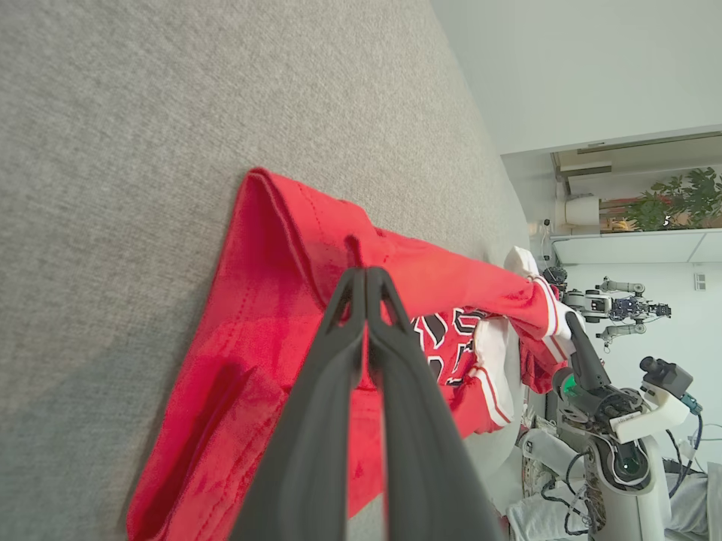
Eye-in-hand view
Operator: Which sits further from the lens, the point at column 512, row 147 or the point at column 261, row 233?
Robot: point at column 512, row 147
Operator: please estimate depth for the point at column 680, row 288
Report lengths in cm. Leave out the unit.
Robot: 259.4
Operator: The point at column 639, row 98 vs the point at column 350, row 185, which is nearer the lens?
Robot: point at column 350, row 185
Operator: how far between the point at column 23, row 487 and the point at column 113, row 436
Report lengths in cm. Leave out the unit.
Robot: 2.3
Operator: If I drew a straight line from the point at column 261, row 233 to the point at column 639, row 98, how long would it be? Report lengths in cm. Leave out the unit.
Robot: 84.2
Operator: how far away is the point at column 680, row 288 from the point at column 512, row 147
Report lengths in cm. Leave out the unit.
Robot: 258.6
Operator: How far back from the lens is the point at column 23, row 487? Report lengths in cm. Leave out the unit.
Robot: 9.1
